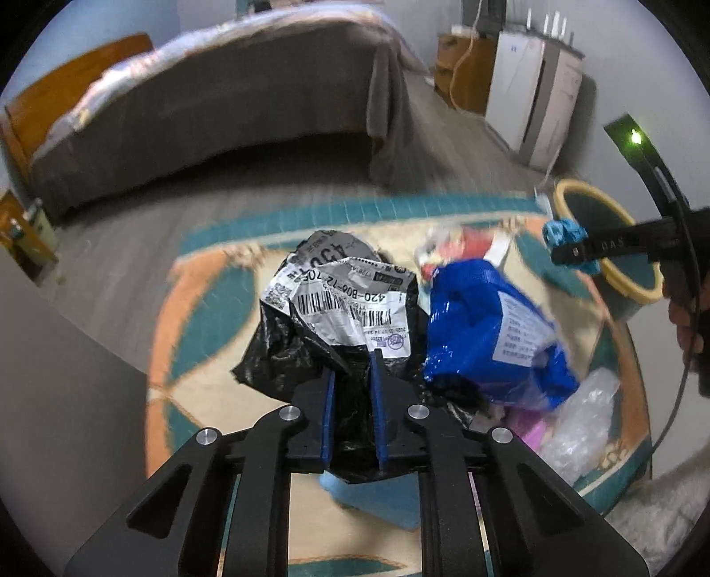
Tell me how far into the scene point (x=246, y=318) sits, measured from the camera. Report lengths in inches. 9.6 inches
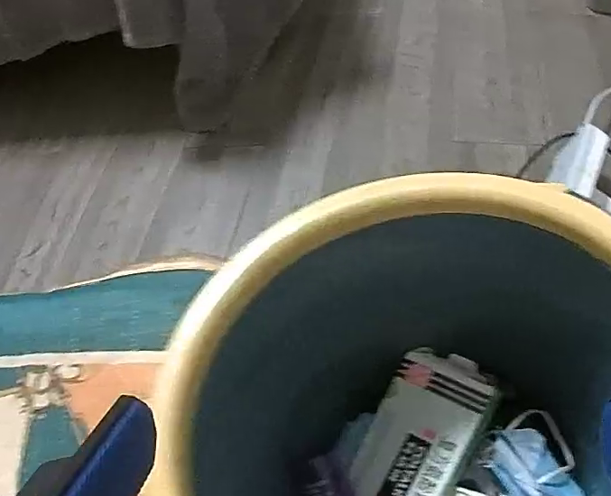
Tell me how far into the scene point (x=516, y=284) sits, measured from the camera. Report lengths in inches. 11.4 inches
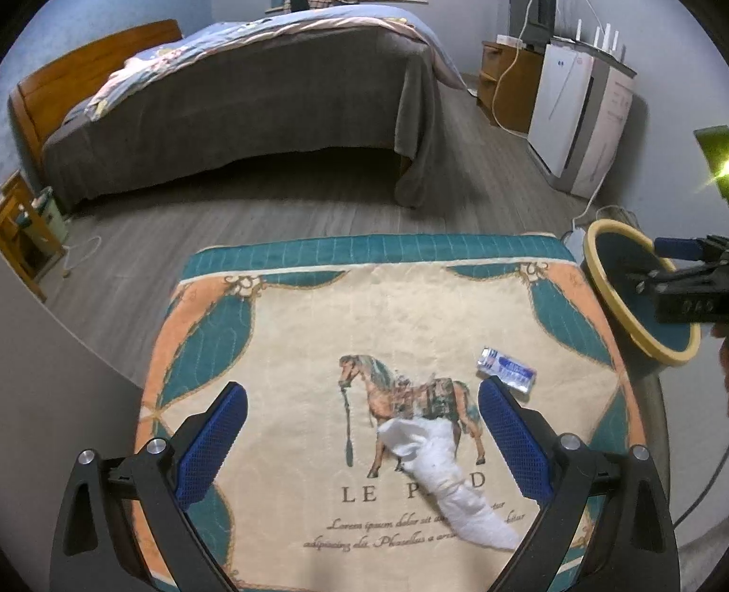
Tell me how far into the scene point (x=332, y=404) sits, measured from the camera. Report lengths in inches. 9.1 inches
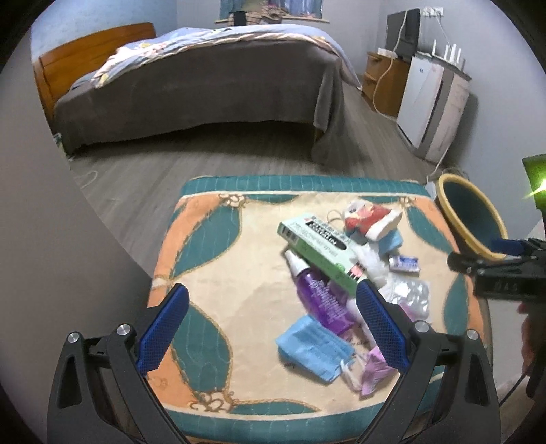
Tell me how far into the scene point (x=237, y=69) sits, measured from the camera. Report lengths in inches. 24.8 inches
